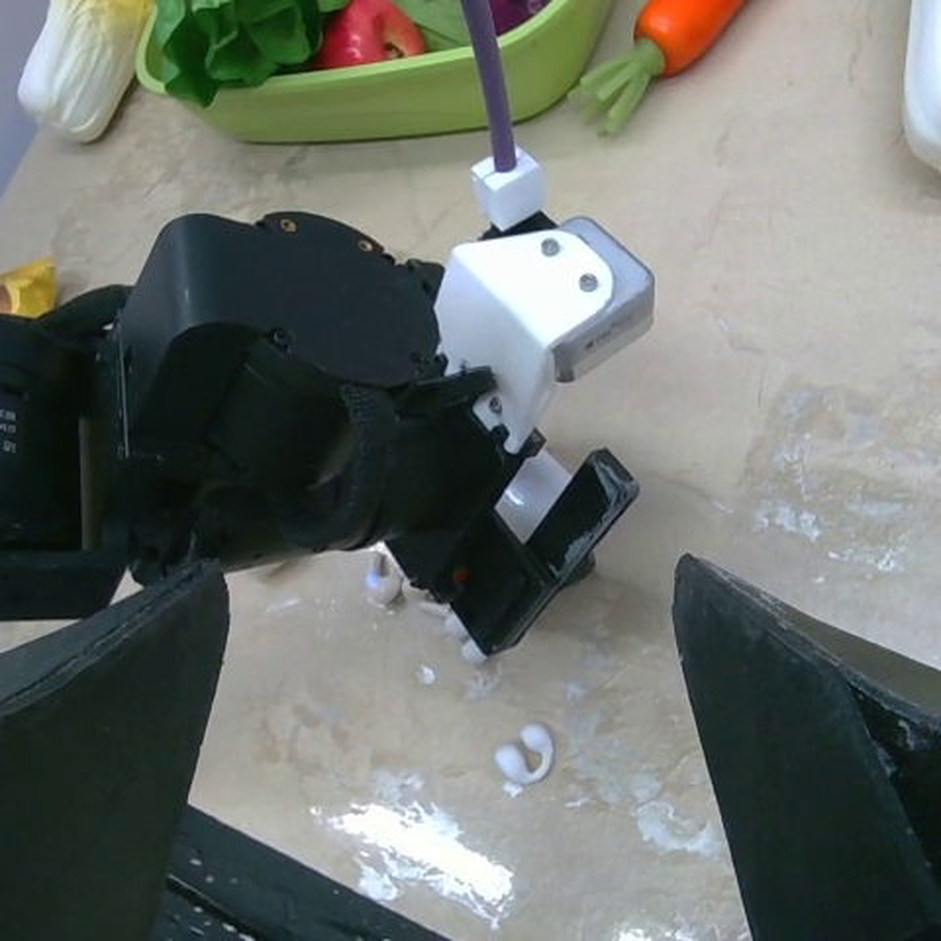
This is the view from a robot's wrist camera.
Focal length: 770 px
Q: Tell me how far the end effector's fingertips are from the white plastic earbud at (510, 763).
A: 0.235 m
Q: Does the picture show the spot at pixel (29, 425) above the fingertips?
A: yes
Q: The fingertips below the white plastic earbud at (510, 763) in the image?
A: no
